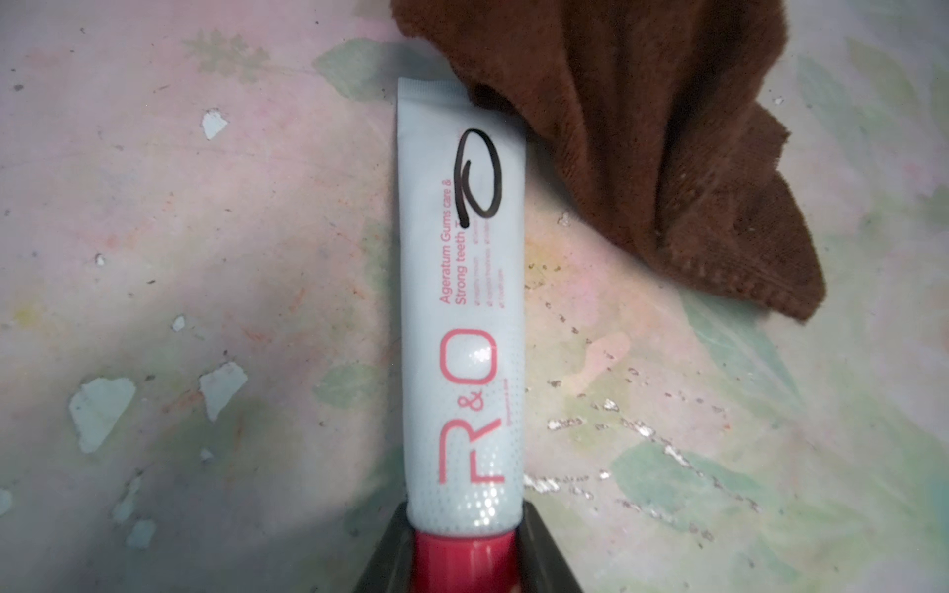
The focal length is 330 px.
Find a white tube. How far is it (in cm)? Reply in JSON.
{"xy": [459, 143], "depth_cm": 11.4}
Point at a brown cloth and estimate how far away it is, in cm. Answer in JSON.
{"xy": [630, 81], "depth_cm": 9.6}
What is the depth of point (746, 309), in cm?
11.8
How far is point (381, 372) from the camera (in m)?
0.104
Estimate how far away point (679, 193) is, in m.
0.103
